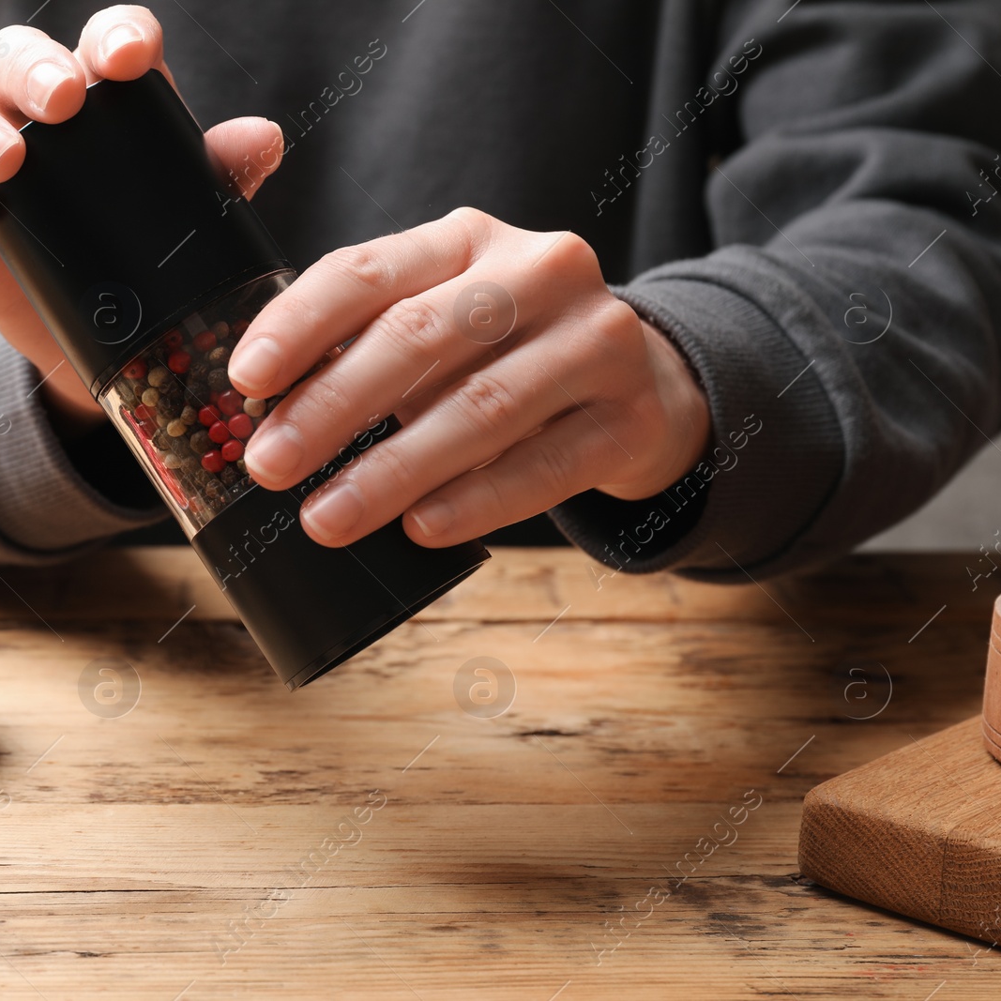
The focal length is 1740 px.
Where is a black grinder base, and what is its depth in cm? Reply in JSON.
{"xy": [322, 583], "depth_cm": 48.4}
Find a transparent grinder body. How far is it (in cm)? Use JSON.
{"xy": [196, 405], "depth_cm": 49.8}
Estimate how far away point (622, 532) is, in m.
0.641
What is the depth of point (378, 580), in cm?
48.6
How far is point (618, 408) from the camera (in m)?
0.552
